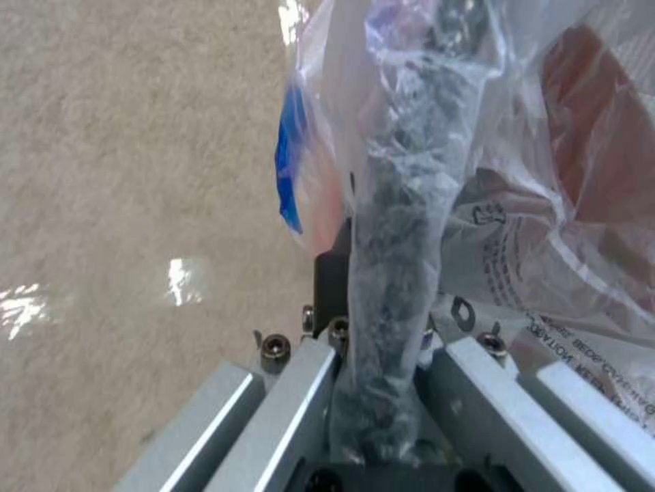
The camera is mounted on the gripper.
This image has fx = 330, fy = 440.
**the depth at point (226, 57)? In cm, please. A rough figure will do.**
47 centimeters

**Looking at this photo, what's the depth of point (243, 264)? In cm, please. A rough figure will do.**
42 centimeters

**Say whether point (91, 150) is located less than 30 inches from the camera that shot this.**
yes

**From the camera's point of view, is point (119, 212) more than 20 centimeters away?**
yes

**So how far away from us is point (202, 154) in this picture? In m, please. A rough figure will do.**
0.44 meters

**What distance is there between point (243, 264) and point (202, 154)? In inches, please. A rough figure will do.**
5 inches

